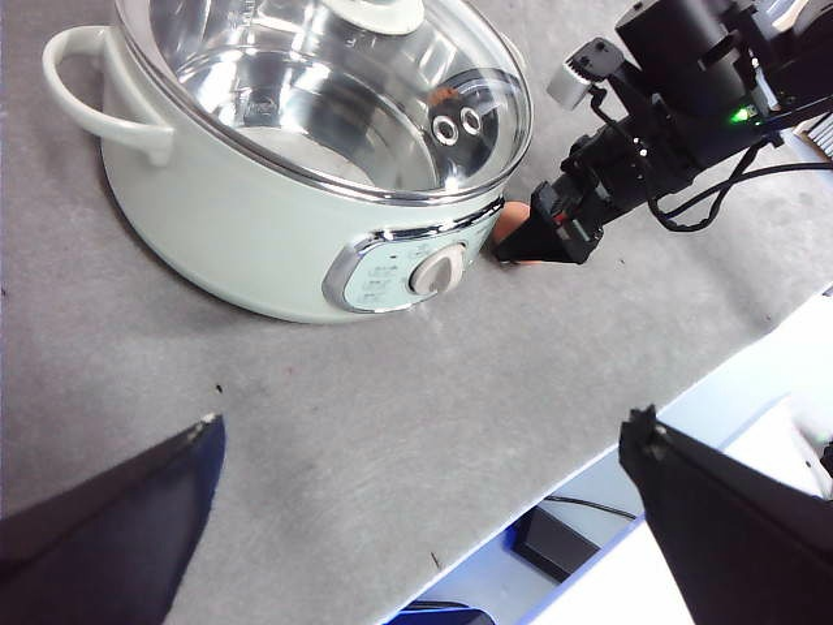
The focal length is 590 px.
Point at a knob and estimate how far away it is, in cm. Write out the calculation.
Pixel: (437, 274)
Edge pixels: (410, 281), (464, 263)
Size in the image = √((464 − 410)² + (281 − 263)²) = 57 px
Actual size ≈ 3.4 cm
Depth = focal length × actual size ÷ size in the image = 590 × 3.4 ÷ 57 = 35.2 cm
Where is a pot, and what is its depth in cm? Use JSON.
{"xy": [336, 113], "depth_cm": 45.1}
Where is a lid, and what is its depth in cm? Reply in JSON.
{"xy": [414, 116], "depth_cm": 43.6}
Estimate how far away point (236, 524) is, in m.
0.31
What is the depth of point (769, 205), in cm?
75.7
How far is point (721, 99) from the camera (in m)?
0.34
